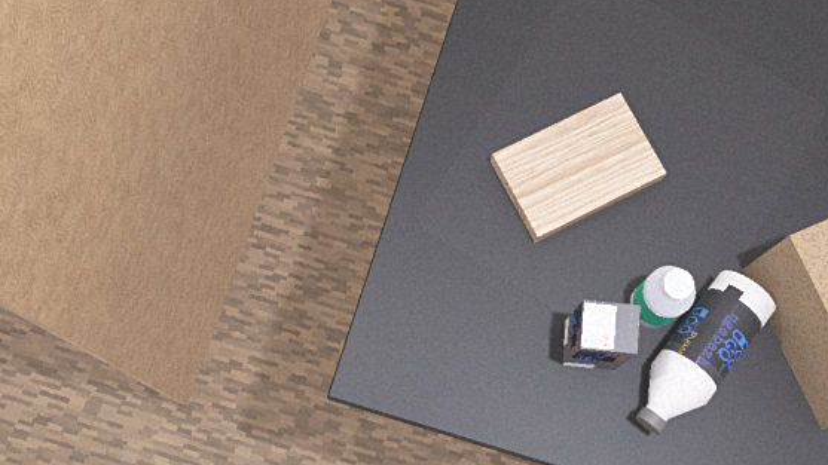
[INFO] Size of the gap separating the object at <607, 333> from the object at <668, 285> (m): 0.021
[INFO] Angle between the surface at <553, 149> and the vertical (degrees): 90
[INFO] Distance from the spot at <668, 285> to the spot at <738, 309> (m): 0.092
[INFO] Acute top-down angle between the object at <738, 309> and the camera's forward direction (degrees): 35
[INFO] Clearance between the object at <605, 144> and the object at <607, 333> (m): 0.092
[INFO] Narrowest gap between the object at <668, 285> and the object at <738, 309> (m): 0.008
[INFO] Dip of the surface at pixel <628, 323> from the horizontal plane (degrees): 0
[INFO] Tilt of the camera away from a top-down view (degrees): 15
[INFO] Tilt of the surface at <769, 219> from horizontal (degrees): 1
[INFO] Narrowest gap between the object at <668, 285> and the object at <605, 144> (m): 0.094
